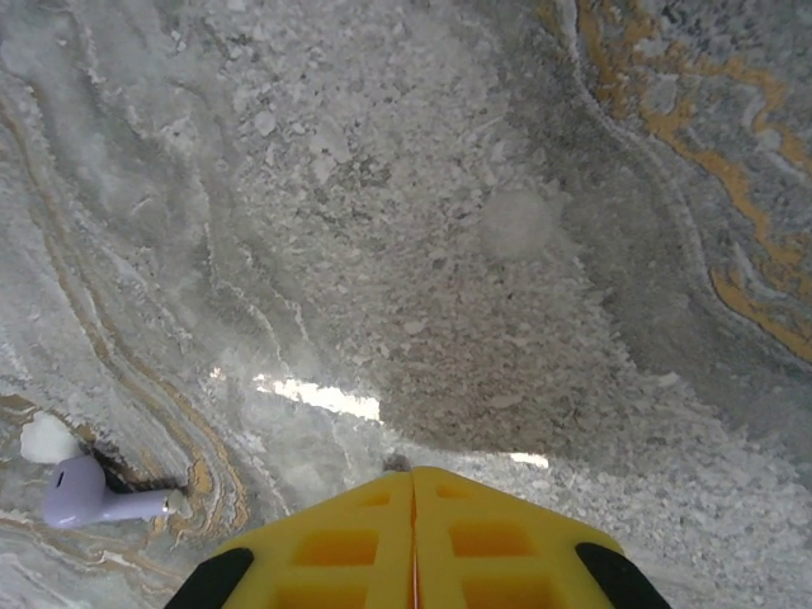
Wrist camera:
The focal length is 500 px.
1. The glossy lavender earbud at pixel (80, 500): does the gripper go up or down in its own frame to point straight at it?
Down.
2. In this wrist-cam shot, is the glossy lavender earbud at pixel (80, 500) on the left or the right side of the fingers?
left
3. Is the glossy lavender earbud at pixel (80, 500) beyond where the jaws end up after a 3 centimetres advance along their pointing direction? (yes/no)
No.
